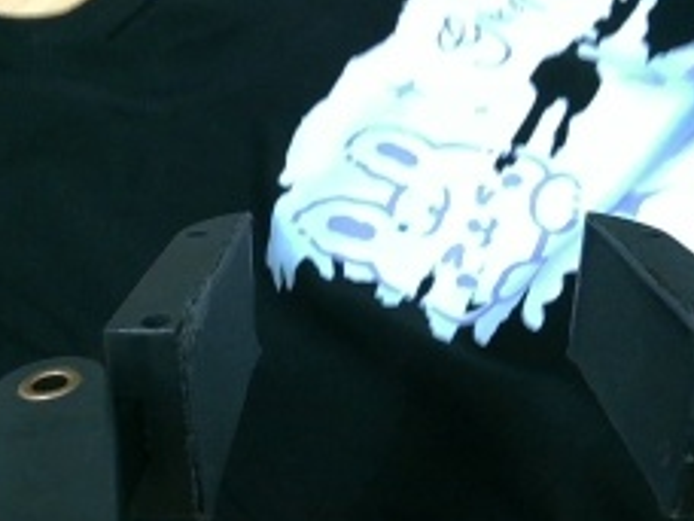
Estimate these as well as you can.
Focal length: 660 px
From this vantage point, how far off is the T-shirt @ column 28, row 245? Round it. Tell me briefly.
The distance between the lens and the T-shirt @ column 28, row 245 is 8 inches.
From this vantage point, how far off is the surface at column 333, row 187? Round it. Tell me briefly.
The distance between the lens and the surface at column 333, row 187 is 8 inches.
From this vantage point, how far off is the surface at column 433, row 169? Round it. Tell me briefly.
The distance between the lens and the surface at column 433, row 169 is 8 inches.
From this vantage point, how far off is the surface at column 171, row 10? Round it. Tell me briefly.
The distance between the lens and the surface at column 171, row 10 is 10 inches.
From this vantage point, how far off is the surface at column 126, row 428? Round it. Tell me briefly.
The distance between the lens and the surface at column 126, row 428 is 3 inches.
